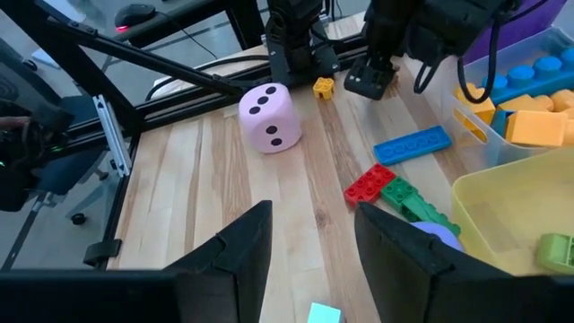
If you read the image row by row starting at the top edge, which of the small yellow block at (536, 128) or the red block at (363, 192) comes up first? the small yellow block
Suppose the lens is sharp at the distance of the green block at (554, 255). Is the pink die at (270, 120) blurry from being behind the focus or in front of the focus? behind the focus
If a card slides sideways across the lens and the pink die at (270, 120) is still visible after the green block at (554, 255) is hidden, which side did the card come from, right or left? right
Would shifting the small yellow block at (536, 128) to the left, in the camera's view, reduce its clearance from the blue block at (421, 143)? yes
To have a horizontal scan of the image reach the blue block at (421, 143) only after the small yellow block at (536, 128), should it begin at the right or left edge? right
If a photographer sorted just the small yellow block at (536, 128) and the blue block at (421, 143) into near and far layers, would the small yellow block at (536, 128) go in the background or the foreground? the foreground
